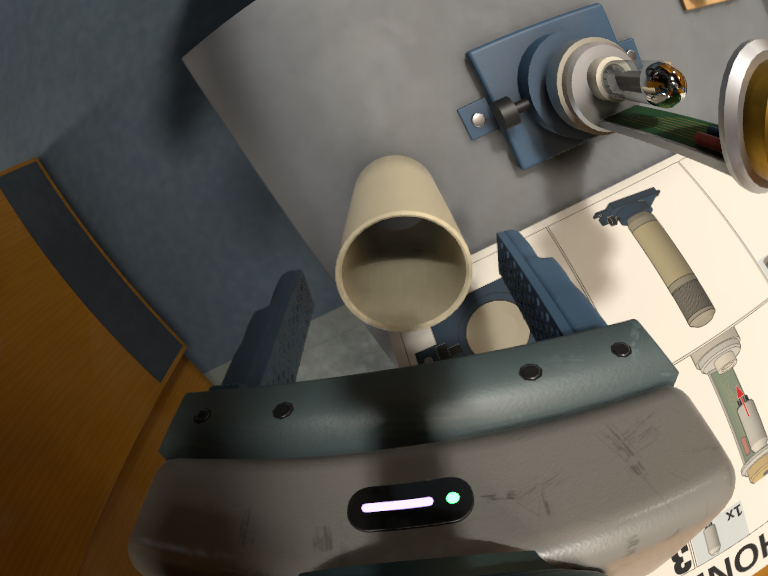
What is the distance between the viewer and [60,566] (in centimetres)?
50.2

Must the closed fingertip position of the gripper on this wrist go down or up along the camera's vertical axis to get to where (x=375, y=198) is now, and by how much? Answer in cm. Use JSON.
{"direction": "up", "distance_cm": 3.3}

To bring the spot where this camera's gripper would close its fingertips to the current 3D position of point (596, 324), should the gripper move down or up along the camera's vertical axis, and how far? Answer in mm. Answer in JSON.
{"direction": "down", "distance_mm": 18}

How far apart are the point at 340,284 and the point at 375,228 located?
0.115m

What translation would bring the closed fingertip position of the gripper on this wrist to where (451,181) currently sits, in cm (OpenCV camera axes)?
(4.0, -6.7, 9.3)

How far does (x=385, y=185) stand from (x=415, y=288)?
2.22 inches

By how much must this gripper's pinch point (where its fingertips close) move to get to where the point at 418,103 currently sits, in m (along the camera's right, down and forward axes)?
(0.015, -0.114, 0.065)

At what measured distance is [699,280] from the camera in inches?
7.62

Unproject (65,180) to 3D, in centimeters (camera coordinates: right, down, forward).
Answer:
(-118.6, -40.0, 100.7)

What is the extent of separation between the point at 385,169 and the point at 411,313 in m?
0.087

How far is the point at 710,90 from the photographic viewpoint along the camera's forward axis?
203 mm

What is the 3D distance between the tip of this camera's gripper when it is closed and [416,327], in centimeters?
2.8

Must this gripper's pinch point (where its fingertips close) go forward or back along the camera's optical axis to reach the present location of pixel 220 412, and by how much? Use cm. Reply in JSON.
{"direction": "back", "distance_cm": 8.8}

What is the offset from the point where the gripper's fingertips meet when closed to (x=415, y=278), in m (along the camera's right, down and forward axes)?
(0.010, 0.003, 0.045)

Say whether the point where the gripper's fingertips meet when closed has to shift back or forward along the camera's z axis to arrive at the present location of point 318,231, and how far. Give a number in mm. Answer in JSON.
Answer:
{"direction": "forward", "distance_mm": 112}

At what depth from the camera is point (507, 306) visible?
0.252m

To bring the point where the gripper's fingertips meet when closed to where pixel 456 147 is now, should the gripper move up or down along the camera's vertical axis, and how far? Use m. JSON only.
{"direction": "up", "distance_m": 0.089}

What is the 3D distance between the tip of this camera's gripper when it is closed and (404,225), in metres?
0.117

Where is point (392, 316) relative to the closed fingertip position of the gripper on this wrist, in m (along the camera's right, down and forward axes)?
(-0.004, 0.022, 0.015)

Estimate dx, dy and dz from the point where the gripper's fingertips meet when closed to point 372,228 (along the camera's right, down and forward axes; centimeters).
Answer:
(-1.6, -3.4, 9.9)
